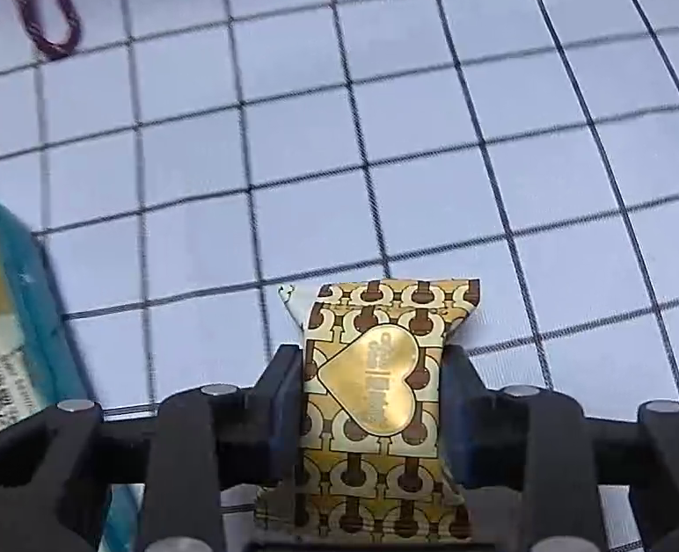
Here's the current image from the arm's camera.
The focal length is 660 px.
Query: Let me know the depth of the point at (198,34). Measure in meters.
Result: Around 0.242 m.
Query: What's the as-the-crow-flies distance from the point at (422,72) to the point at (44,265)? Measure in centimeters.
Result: Around 16.0 cm.
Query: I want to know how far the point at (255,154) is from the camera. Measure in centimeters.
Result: Around 23.3 cm.
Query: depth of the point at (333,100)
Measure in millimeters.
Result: Around 236 mm.
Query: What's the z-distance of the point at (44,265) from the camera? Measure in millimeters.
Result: Around 229 mm.
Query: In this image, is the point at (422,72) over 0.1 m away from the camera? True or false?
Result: True.
